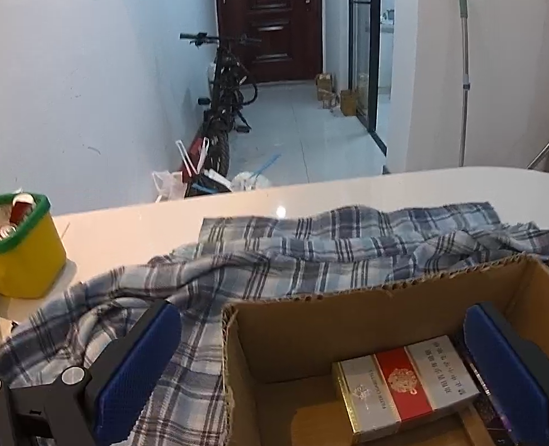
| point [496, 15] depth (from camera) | 109.1 centimeters |
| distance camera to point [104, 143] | 114.6 centimeters |
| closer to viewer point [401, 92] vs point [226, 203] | Point [226, 203] |
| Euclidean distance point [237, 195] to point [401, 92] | 134.7 centimeters |
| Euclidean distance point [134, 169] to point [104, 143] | 27.4 centimeters |
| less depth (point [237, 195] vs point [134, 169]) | Point [237, 195] |
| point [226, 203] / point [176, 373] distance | 25.8 centimeters |
